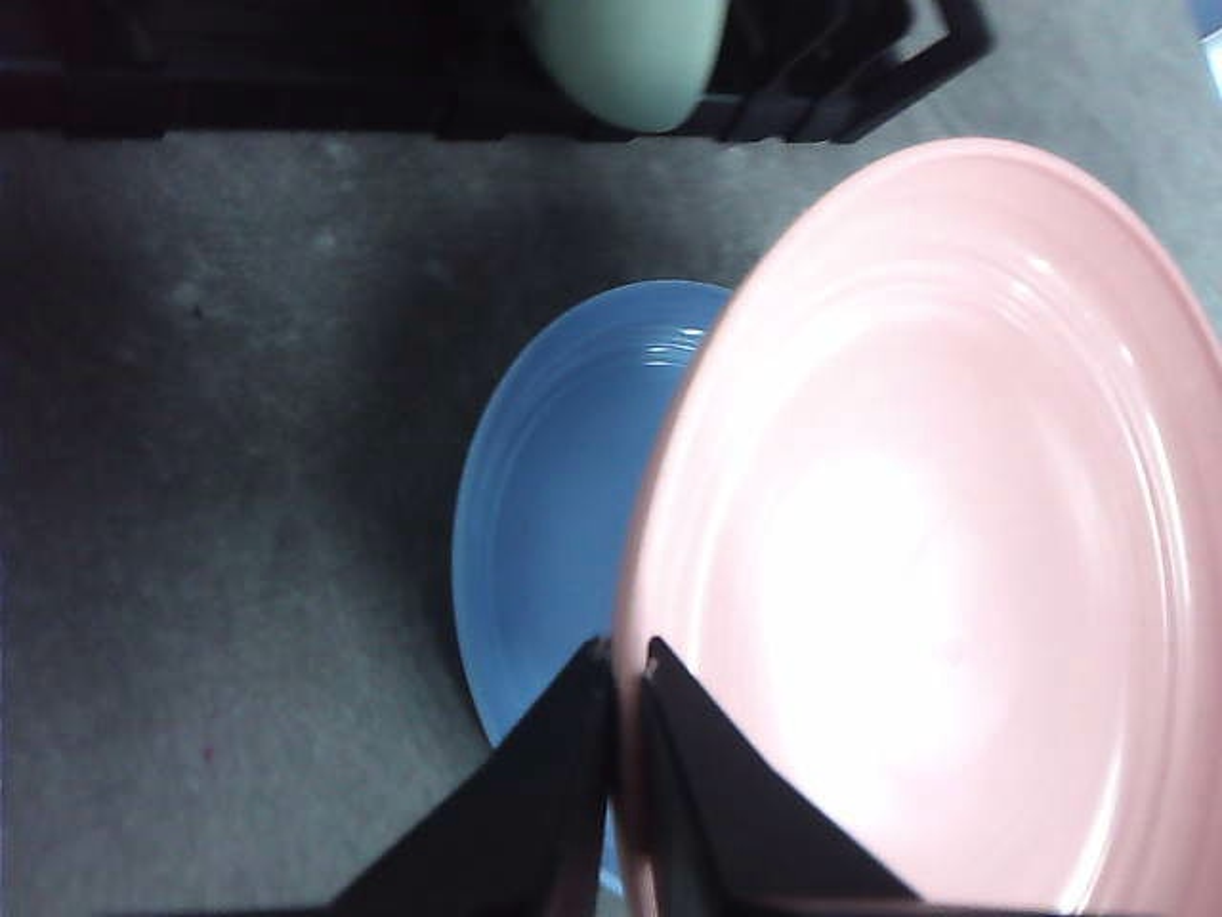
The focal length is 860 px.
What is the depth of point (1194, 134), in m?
0.677
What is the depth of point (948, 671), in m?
0.182
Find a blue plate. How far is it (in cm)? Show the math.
Position in the image: (569, 421)
Edge pixels: (478, 713), (629, 286)
Apparent span = √((629 - 478)² + (713 - 286)²) = 453 px
True span ≈ 14.2 cm
Depth = focal length × true span / apparent span = 860 × 14.2 / 453 = 27.0 cm
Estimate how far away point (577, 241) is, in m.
0.308
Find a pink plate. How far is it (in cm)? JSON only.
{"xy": [927, 545], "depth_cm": 18.1}
